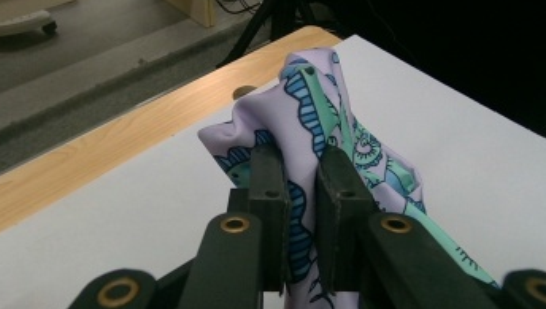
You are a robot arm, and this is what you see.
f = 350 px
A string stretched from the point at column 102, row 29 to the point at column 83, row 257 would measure 161.7 centimetres.
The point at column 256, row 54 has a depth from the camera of 61.8 centimetres.
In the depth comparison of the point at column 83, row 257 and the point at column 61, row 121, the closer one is the point at column 83, row 257.
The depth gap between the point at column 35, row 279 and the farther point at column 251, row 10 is 150.6 centimetres.
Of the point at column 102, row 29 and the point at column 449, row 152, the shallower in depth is the point at column 449, row 152.
